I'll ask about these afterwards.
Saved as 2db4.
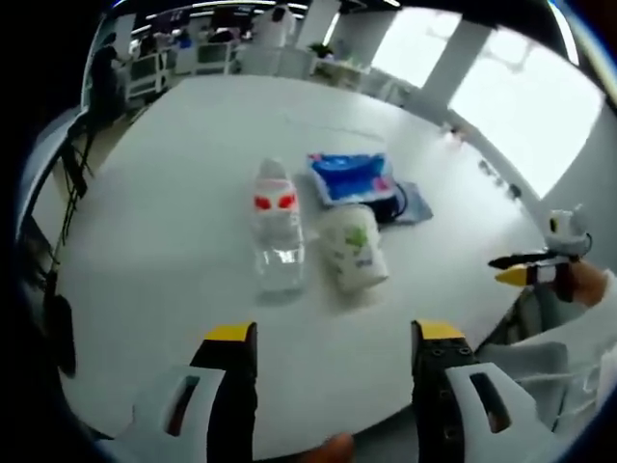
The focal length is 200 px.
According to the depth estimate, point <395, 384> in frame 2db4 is 17.9 cm from the camera.
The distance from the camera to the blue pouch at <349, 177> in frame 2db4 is 28.9 cm.
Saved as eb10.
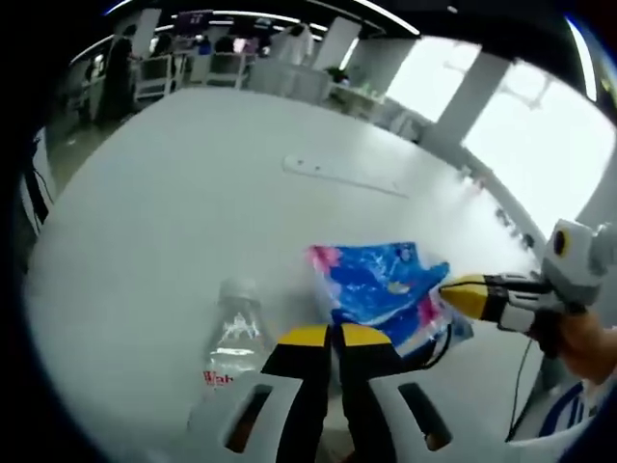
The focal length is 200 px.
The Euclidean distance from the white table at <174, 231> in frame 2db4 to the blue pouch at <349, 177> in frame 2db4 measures 25.2 cm.
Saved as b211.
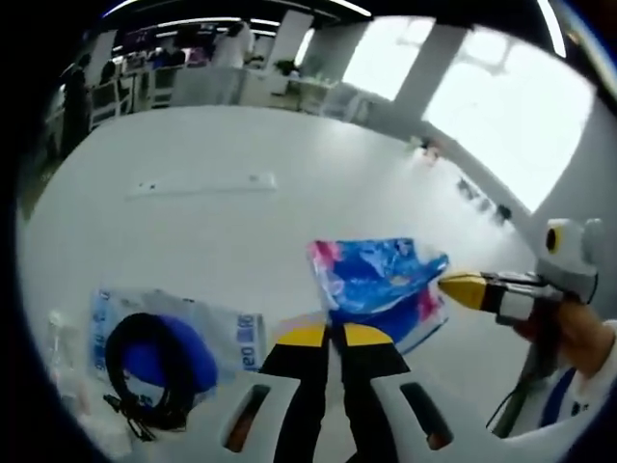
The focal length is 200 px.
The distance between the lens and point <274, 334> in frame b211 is 19.4 cm.
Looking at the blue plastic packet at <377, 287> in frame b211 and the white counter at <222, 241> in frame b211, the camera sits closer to the blue plastic packet.
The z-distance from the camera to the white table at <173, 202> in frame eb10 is 20.2 cm.
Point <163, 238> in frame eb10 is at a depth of 16.9 cm.
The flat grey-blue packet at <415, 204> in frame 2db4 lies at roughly 36.1 cm from the camera.
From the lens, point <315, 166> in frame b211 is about 46.8 cm away.
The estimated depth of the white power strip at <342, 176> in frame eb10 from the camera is 39.1 cm.
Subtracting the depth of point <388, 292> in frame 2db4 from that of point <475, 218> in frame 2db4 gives 23.3 cm.
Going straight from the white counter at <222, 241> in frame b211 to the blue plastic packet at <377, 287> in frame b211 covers 20.7 cm.
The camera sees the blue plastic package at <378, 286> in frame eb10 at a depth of 15.9 cm.
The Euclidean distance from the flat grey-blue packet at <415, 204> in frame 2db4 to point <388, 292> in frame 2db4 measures 19.3 cm.
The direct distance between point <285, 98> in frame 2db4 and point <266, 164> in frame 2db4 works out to 46.4 cm.
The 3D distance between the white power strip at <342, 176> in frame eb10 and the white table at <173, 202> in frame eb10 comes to 30.3 cm.
